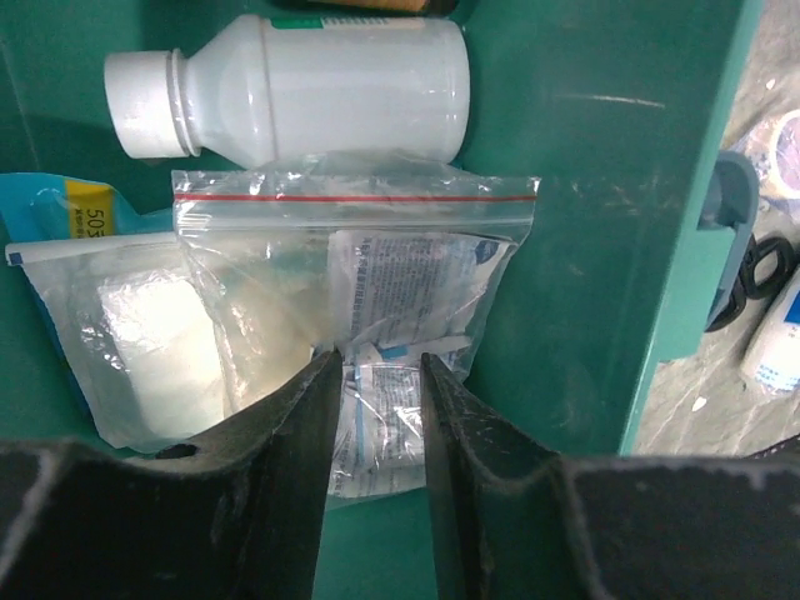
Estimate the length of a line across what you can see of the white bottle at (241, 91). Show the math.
Actual span ≈ 9.9 cm
Edge pixels: (106, 91), (469, 91)
Span in pixels = 469 − 106 = 363 px
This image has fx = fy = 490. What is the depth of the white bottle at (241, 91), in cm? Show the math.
Distance from the camera = focal length × actual span ÷ span in pixels = 490 × 9.9 ÷ 363 = 13.4 cm
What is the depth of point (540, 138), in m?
0.122
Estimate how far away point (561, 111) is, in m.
0.113
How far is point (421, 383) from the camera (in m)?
0.127
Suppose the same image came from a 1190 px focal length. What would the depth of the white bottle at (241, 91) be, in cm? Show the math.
Distance from the camera = focal length × actual span ÷ span in pixels = 1190 × 9.9 ÷ 363 = 32.5 cm
